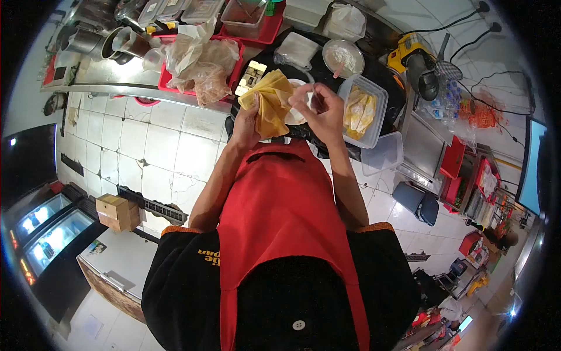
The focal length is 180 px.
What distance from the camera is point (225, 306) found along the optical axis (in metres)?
0.16

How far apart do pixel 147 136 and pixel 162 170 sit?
0.38 metres

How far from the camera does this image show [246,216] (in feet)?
0.95

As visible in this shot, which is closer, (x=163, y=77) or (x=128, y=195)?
(x=163, y=77)

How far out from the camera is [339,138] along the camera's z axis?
342mm

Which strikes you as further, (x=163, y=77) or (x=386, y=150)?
(x=386, y=150)

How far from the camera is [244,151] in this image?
15.65 inches

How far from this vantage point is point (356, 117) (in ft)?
1.82

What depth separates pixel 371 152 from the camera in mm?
701

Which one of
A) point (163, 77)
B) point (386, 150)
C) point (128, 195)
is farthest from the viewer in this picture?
point (128, 195)

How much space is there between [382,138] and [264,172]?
0.59 meters

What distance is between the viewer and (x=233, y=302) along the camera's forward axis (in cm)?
16.5

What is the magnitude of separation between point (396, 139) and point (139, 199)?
2.27m

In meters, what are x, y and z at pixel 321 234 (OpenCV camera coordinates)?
(0.067, 0.087, 0.256)

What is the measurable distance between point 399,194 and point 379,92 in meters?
1.67

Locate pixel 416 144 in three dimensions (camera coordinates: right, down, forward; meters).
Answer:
(0.831, -0.191, 0.821)

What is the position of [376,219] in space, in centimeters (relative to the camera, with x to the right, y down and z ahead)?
(119.7, 51.6, 188.7)

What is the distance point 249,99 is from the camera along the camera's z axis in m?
0.35

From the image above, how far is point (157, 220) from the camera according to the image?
1.61 meters

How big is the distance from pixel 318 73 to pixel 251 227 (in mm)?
632

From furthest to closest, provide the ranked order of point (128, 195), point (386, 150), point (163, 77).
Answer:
point (128, 195) > point (386, 150) > point (163, 77)

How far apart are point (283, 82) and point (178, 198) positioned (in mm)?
1620
